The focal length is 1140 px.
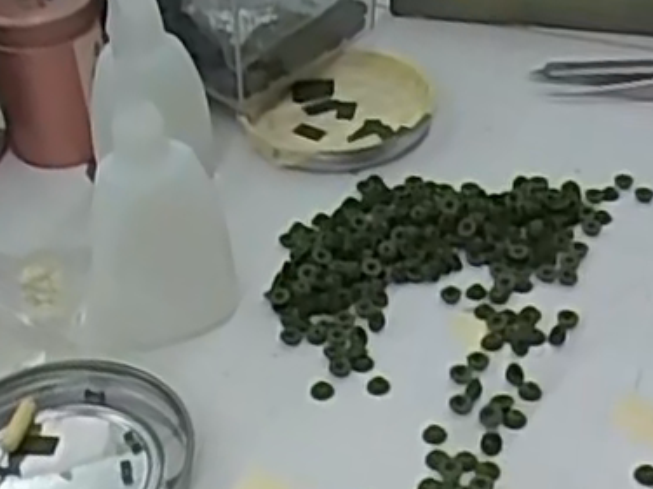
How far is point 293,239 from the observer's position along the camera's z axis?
1.376 feet

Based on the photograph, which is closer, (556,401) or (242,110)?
(556,401)

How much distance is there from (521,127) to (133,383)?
0.199 metres

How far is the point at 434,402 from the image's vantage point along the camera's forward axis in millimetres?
352

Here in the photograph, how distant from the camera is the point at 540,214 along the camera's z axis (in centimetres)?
41.4

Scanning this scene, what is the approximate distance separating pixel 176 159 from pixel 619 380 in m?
0.155

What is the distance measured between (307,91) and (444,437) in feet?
0.682

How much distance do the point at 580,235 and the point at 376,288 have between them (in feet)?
0.261

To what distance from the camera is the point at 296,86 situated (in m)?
0.501

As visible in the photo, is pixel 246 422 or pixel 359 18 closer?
pixel 246 422

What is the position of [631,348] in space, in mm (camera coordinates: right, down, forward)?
(100, 34, 368)

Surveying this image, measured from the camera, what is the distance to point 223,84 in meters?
0.476

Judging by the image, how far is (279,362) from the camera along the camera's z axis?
1.222ft

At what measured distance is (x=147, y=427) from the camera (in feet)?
1.148

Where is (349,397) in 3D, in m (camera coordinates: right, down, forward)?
(0.007, 0.048, 0.359)

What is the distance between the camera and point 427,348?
371 mm

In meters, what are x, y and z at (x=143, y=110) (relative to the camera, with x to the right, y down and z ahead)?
(-0.055, -0.040, 0.347)

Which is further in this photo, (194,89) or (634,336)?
(194,89)

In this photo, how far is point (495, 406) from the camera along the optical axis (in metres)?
0.346

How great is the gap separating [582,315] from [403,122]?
13.1cm

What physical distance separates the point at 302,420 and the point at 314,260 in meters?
0.070

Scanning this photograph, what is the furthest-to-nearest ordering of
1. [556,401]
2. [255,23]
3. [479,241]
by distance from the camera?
1. [255,23]
2. [479,241]
3. [556,401]

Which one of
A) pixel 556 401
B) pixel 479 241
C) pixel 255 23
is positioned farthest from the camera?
pixel 255 23
